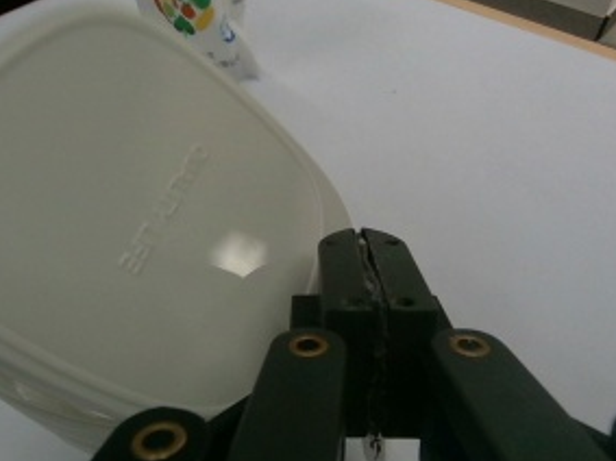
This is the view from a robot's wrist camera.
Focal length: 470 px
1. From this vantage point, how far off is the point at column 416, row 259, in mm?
246 mm
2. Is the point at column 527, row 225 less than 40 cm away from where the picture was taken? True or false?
True
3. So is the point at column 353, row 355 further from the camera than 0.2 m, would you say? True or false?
False
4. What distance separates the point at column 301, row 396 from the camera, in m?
0.060 m
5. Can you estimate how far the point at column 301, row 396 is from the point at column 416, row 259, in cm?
19.5 cm
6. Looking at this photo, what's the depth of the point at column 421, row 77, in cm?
34.3 cm
